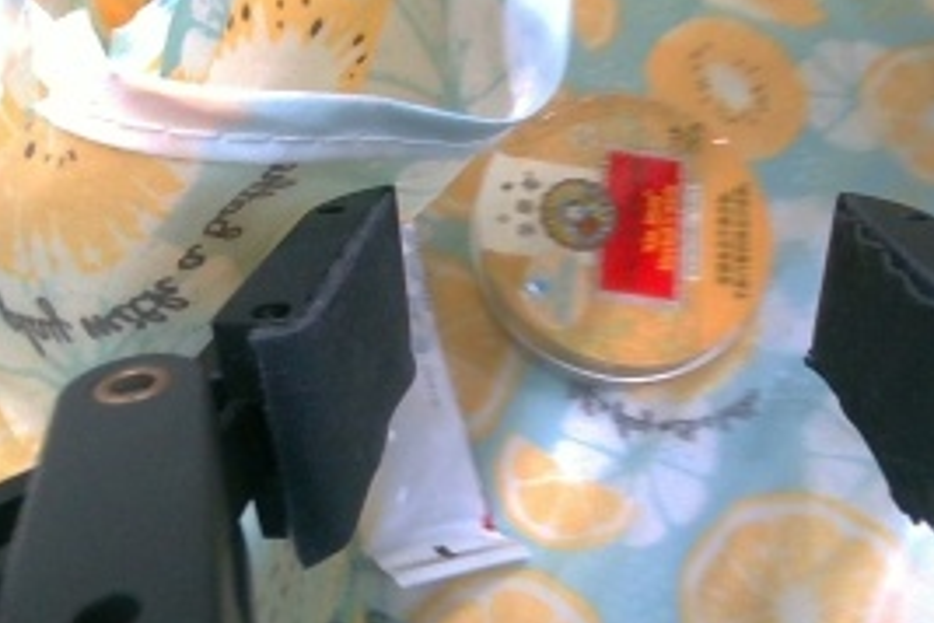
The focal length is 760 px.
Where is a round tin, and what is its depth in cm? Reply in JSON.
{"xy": [620, 260], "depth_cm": 17.3}
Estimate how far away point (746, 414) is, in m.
0.189
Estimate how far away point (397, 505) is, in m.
0.165
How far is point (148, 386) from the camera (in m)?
0.076
